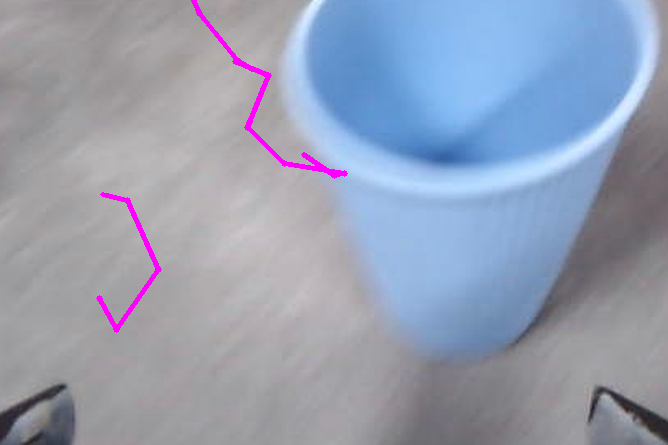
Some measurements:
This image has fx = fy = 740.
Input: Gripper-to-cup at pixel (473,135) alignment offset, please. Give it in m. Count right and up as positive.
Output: +0.042, +0.027
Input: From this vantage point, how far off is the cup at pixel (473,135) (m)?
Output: 0.223
